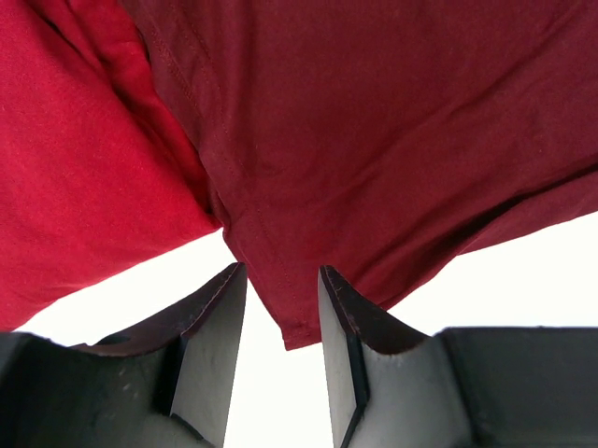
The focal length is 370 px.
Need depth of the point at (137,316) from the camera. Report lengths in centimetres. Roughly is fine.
Roughly 29 centimetres
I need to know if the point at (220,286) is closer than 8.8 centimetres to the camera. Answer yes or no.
No
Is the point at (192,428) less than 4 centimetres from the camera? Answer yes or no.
No
